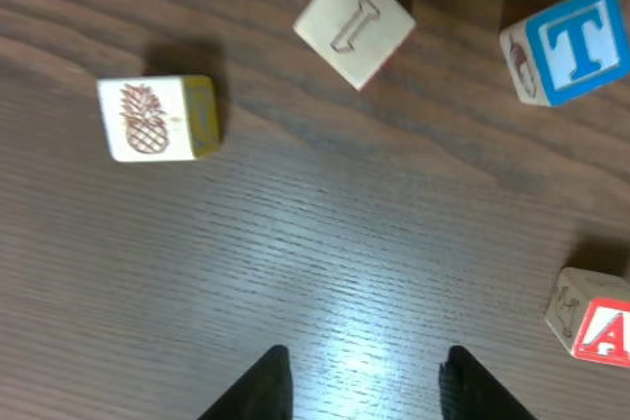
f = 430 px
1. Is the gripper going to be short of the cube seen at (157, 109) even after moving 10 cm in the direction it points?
no
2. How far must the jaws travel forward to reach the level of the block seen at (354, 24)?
8.4 cm
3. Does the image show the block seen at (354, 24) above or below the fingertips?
above
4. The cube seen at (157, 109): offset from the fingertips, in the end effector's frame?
7.2 cm to the left; 4.2 cm up; 8.1 cm forward
